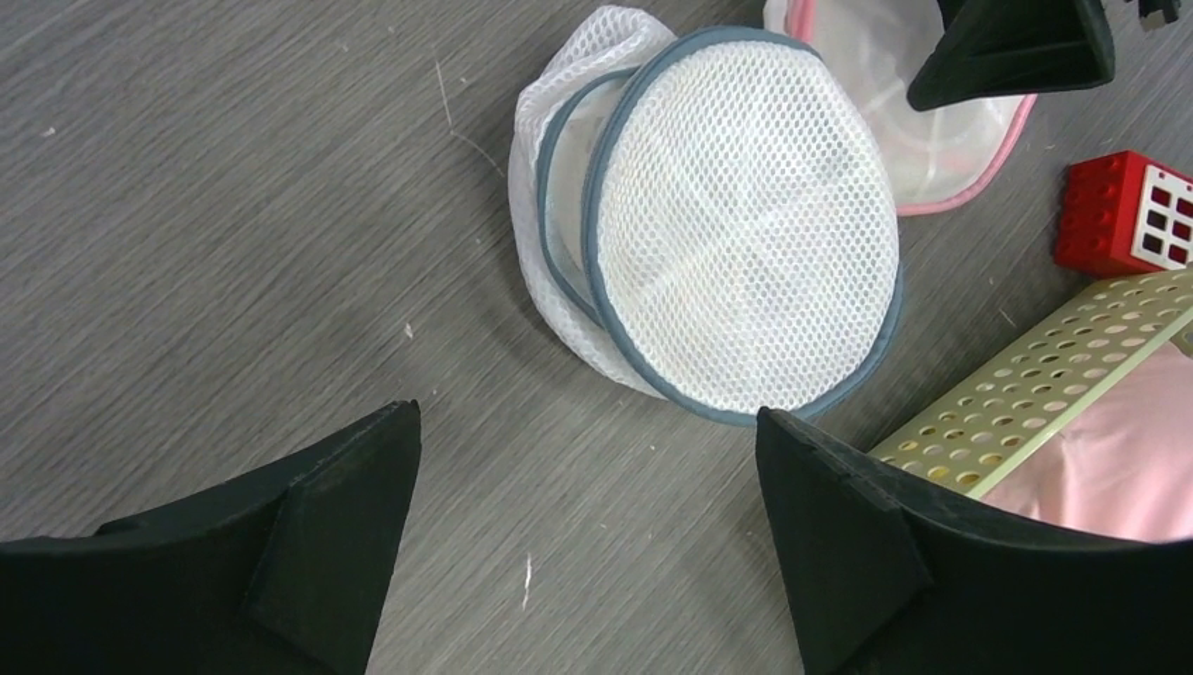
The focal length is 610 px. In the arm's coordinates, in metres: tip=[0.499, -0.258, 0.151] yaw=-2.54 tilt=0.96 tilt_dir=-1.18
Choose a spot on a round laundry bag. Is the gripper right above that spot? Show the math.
Round laundry bag: at (702, 204)
Spot straight below the gripper: (509, 396)
Offset right in the image: about 0.072 m
Offset up in the image: about 0.079 m
Image right, in the arm's axes = (cos(yaw), sin(yaw)) = (cos(-2.54), sin(-2.54)) = (-0.824, -0.566)
Image up, in the arm's axes = (-sin(yaw), cos(yaw)) = (0.566, -0.824)
Move = offset right * image right + offset up * image up = 0.072 * (-0.824, -0.566) + 0.079 * (0.566, -0.824) = (-0.015, -0.106) m
Target = tip + move = (0.499, -0.258) + (-0.015, -0.106) = (0.484, -0.364) m
Distance to move = sqrt((-0.015)^2 + (-0.106)^2) = 0.107 m
Lined up (within 0.02 m)? 0.107 >= 0.02, so no
